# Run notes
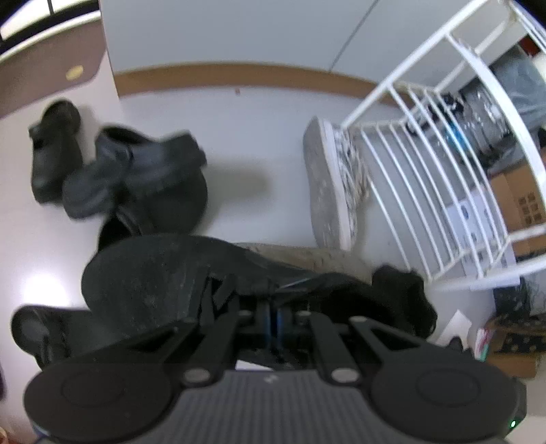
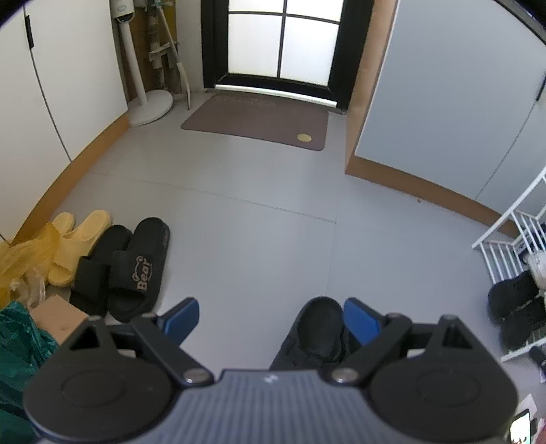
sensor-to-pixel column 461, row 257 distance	64 cm
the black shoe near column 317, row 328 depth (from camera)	48 cm
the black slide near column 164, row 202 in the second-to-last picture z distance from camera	34 cm
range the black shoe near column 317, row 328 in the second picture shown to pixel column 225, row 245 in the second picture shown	29 cm
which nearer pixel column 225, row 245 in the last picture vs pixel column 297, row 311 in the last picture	Pixel column 297, row 311 in the last picture
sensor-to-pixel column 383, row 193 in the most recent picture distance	76 cm
